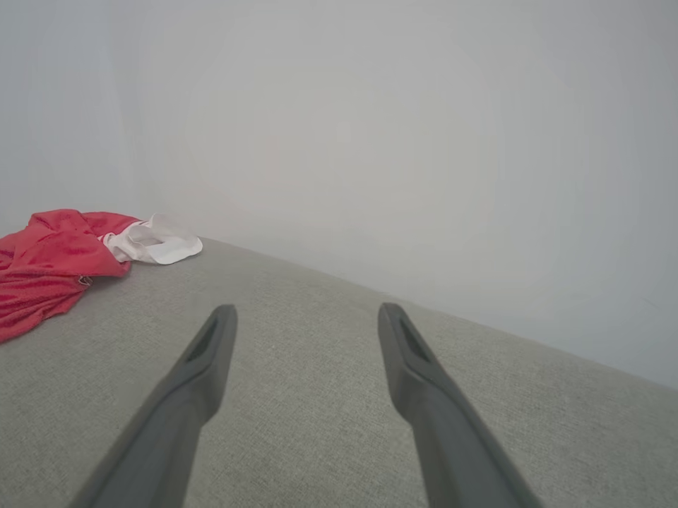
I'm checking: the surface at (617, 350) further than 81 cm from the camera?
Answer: No.
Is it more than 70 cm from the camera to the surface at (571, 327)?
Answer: No.
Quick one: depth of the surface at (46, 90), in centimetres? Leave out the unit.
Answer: 72.7
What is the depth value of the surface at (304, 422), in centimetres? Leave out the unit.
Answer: 24.7
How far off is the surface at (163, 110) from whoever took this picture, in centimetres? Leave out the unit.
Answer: 77.7
